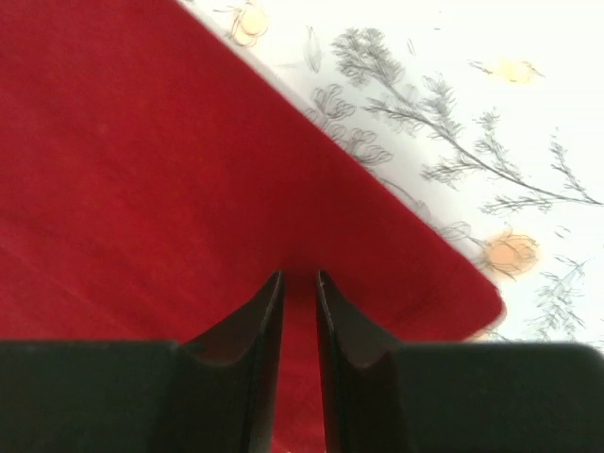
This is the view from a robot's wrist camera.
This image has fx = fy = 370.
pixel (16, 85)-pixel (27, 215) closer to camera ... pixel (16, 85)
lens-to-pixel (137, 51) distance (inches) ... 4.8
camera-to-pixel (246, 31) distance (inches) ... 4.8
range pixel (185, 260) to pixel (246, 31) (inches) ... 3.4
camera-to-pixel (220, 257) distance (inches) ... 5.7
